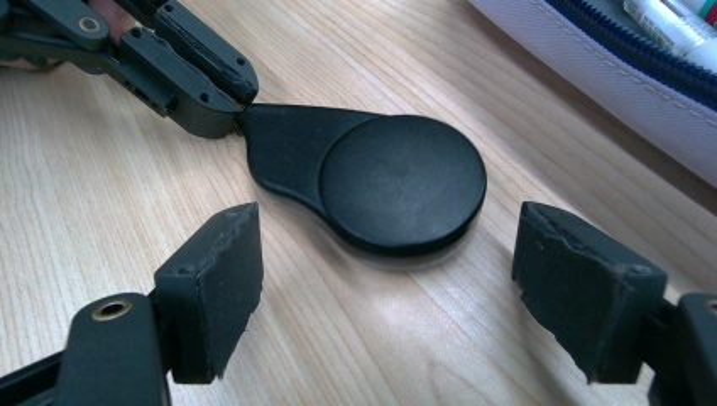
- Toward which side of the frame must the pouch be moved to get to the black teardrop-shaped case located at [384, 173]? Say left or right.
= left
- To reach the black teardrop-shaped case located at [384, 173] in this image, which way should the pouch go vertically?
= down
